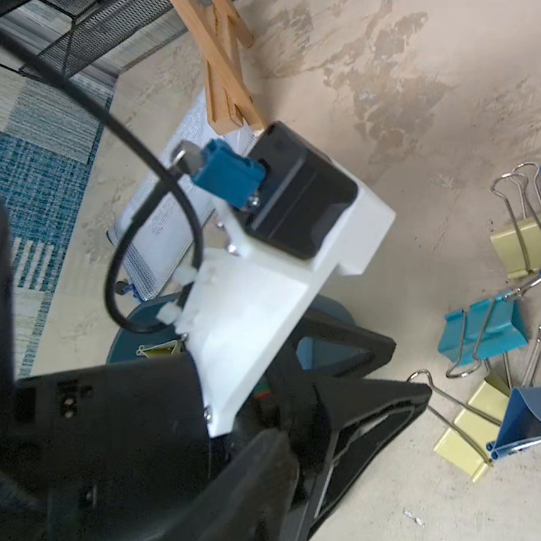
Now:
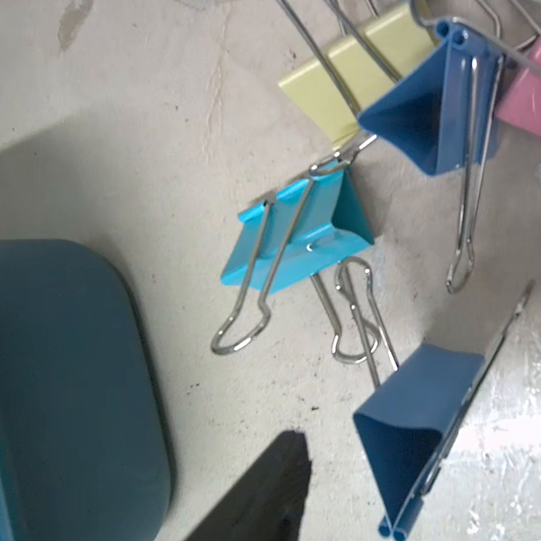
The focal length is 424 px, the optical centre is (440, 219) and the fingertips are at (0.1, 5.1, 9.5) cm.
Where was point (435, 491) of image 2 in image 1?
[540, 514]
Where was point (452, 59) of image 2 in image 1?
out of view
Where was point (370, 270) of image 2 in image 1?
[530, 355]
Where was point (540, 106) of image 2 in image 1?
out of view
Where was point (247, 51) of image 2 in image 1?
[464, 215]
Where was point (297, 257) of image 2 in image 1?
[490, 340]
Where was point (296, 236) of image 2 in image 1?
[488, 327]
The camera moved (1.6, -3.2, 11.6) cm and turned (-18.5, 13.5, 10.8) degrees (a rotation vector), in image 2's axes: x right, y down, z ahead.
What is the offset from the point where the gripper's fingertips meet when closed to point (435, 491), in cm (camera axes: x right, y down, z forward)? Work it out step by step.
In image 1: (540, 514)
Lens distortion: small
With the camera's turn undone = (540, 514) rotated by (18.5, -13.5, -10.8) degrees = (464, 327)
Disparity in y = 327 - 491 = -164 px
Pixels from centre = 327 - 219 = 108 px
Depth = (focal length * move down - pixels from centre * move ahead) / disparity = (424 * (-3.2) - 108 * 11.6) / (-164) = (-1356.8 - 1252.8) / (-164) = -2609.6 / (-164) = 15.9 cm
Right of the camera: about -0.2 cm
Down from the camera: about 9.5 cm
From the fingertips = (right, down, depth) - fingertips = (-0.2, 9.5, 15.9) - (0.1, 5.1, 9.5) = (-0.3, 4.4, 6.4) cm
Between the fingers? no
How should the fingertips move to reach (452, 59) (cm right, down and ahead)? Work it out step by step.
In image 1: out of view, so can't triangulate
Depth by eye: about 9.6 cm
Right of the camera: about 0.3 cm
Down from the camera: about -3.4 cm
From the fingertips = (right, down, depth) - fingertips = (0.3, -3.4, 9.6) - (0.1, 5.1, 9.5) = (0.2, -8.5, 0.1) cm
Between the fingers? no
